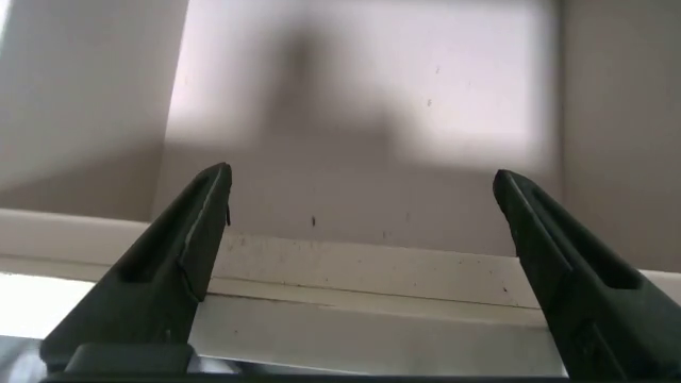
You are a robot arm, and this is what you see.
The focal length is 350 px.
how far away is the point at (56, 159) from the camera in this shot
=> Approx. 18.1 centimetres.
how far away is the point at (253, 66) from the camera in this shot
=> Approx. 30.5 centimetres.
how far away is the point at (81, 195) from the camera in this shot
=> Approx. 19.7 centimetres.
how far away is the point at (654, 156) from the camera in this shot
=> Approx. 20.6 centimetres.
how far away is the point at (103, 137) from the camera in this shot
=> Approx. 21.3 centimetres.
